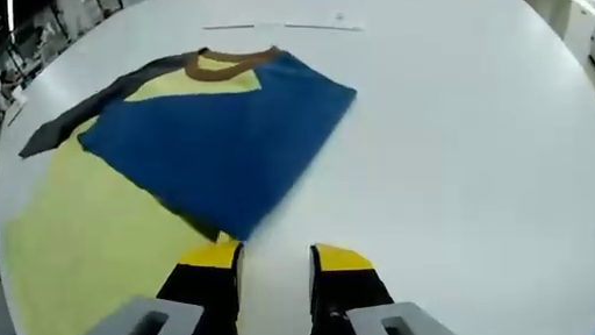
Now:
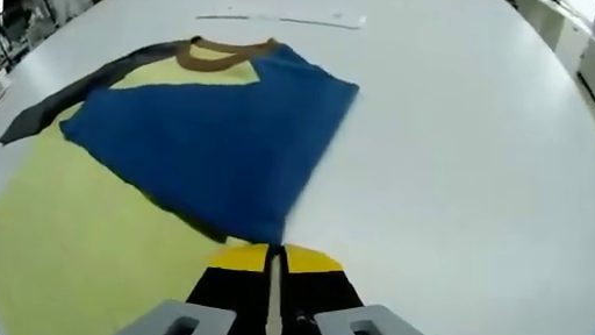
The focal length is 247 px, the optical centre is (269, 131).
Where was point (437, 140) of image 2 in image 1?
[436, 136]
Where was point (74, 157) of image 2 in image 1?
[93, 167]
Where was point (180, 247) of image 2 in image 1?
[188, 245]
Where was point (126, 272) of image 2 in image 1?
[139, 270]
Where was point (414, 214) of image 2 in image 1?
[410, 211]
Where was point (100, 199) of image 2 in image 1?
[116, 205]
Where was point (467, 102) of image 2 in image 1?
[468, 97]
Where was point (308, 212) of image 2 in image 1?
[306, 211]
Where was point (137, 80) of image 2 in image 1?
[149, 93]
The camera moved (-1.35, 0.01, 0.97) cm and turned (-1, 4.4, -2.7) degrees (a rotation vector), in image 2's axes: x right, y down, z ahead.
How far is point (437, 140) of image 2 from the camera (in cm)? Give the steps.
In image 1: (436, 136)
Lens distortion: too large to triangulate
Depth ≈ 15.6 cm
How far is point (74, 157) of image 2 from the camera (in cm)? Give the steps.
In image 1: (93, 167)
Lens distortion: too large to triangulate
Depth ≈ 19.5 cm
